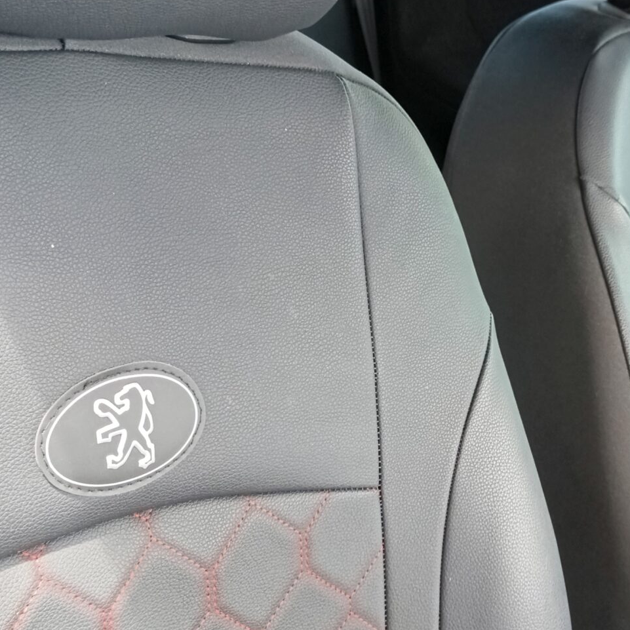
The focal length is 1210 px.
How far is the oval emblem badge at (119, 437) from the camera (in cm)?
53.9
